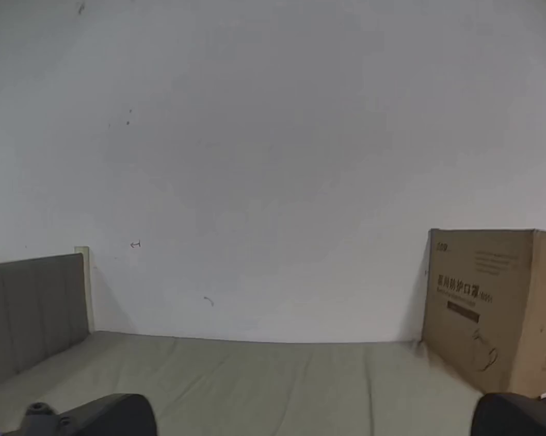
Along the camera's viewing axis, the point at (239, 24) is 47 in out.
In this photo, of the point at (481, 340) and the point at (504, 49), the one closer to the camera is the point at (481, 340).
The depth of the point at (208, 306) is 45 in.
The distance from the camera to the point at (314, 22) is 47 in.
